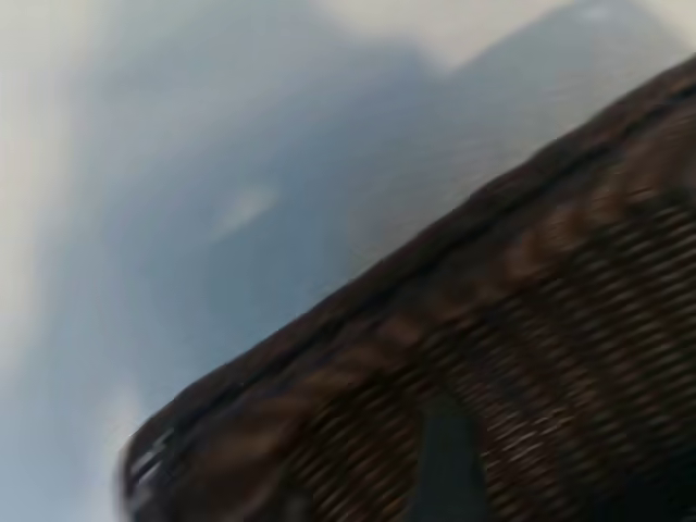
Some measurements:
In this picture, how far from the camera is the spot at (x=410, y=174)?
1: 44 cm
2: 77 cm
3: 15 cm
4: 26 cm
4
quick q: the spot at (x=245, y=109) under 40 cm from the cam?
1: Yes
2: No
1
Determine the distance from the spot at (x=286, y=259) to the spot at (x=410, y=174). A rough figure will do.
7 cm
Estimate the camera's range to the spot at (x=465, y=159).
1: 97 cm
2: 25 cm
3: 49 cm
2
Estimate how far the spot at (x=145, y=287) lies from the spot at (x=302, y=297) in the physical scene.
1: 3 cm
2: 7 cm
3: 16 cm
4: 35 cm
2
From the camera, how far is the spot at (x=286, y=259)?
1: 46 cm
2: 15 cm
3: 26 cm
3
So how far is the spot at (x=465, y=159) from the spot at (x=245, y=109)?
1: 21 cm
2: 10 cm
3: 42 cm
2
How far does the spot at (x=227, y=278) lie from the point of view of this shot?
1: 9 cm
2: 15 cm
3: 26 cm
3
